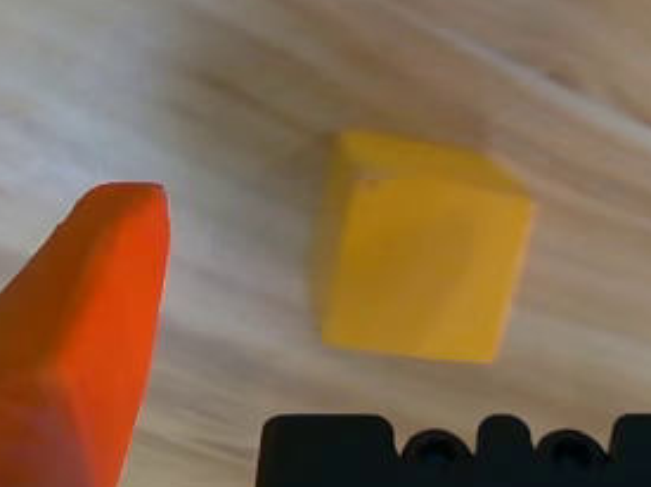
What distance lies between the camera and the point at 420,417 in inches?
9.82

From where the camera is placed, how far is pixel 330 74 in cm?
21.8

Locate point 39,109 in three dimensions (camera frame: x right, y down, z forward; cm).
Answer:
(-6.5, -3.1, 21.5)

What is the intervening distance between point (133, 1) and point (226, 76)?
27mm

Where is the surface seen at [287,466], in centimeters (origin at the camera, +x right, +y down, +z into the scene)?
(-0.3, 1.9, 8.0)

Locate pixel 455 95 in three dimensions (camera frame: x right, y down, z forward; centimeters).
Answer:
(3.2, -3.6, 22.2)

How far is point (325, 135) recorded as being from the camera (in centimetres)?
22.2

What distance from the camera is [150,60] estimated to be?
8.38 inches

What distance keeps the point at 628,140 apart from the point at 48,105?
0.141m

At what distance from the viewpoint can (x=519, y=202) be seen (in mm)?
193

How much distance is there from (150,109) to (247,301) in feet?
0.174

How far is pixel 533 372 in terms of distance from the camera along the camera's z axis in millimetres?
249

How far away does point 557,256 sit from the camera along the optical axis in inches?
9.37

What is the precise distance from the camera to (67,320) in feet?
0.359

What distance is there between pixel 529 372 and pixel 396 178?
8.7cm

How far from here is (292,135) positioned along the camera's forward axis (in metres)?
0.222

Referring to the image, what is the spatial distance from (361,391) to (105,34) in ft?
0.360

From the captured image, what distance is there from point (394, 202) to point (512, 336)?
0.242ft
